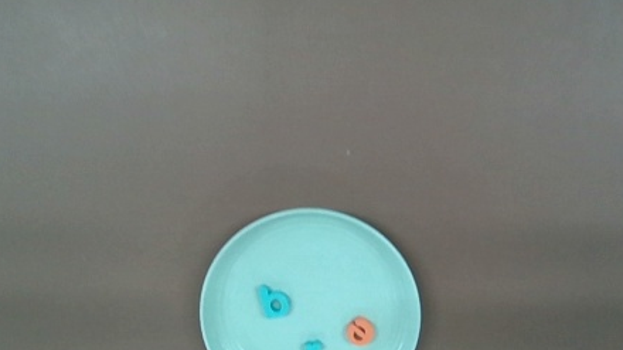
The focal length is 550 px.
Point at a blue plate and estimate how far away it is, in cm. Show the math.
Position in the image: (299, 271)
Opposite edges: (201, 313), (419, 313)
Size in pixels = 419 − 201 = 218 px
Actual size ≈ 19.7 cm
Distance = focal length × actual size ÷ size in pixels = 550 × 19.7 ÷ 218 = 49.7 cm
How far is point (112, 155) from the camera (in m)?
0.498
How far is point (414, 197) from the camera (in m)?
0.492
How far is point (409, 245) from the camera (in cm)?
50.1
